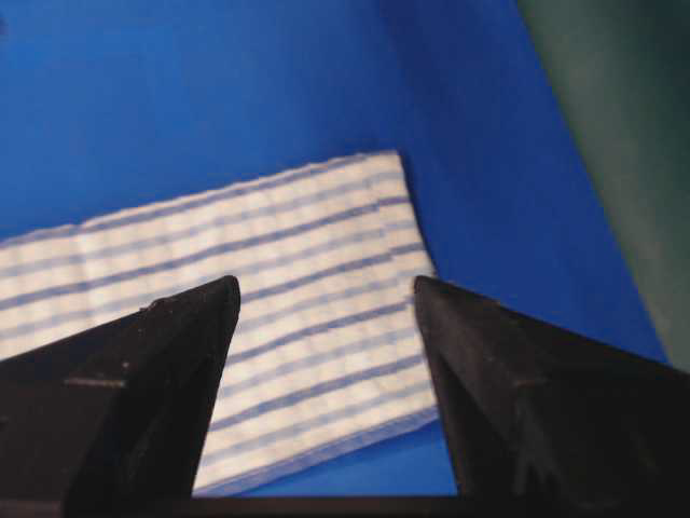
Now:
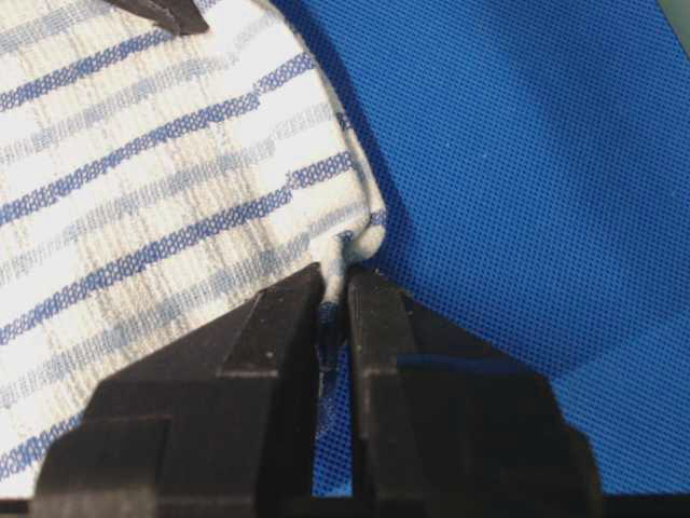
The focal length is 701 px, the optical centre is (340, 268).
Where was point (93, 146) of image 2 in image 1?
[313, 268]
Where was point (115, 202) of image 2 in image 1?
[321, 295]
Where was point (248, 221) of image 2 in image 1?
[383, 316]
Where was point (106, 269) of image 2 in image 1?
[314, 326]
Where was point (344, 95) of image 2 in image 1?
[437, 263]
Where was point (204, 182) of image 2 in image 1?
[364, 293]
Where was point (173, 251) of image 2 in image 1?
[346, 323]
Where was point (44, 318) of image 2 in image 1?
[282, 344]
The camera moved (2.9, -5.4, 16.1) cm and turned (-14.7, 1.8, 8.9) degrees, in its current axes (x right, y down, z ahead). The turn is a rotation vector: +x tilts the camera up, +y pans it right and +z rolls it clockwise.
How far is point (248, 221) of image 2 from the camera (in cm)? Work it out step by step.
Match in image 1: (383, 316)
Lens distortion: small
Corrected for the turn = (383, 316) rotated by (14.7, -1.8, -8.9) degrees = (354, 130)
Parallax in x = 354 − 248 = 106 px
Pixels from centre = 354 − 340 = 14 px
Depth = (focal length × move right − pixels from centre × move ahead) ÷ parallax = (701 × 2.9 − 14 × 16.1) ÷ 106 = (2032.9 − 225.4) ÷ 106 = 1807.5 ÷ 106 = 17.1 cm
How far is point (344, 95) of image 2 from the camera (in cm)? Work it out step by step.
Match in image 1: (437, 263)
Lens distortion: small
Corrected for the turn = (437, 263) rotated by (14.7, -1.8, -8.9) degrees = (402, 66)
Parallax in x = 402 − 344 = 58 px
Pixels from centre = 402 − 340 = 62 px
Depth = (focal length × move right − pixels from centre × move ahead) ÷ parallax = (701 × 2.9 − 62 × 16.1) ÷ 58 = (2032.9 − 998.2) ÷ 58 = 1034.7 ÷ 58 = 17.8 cm
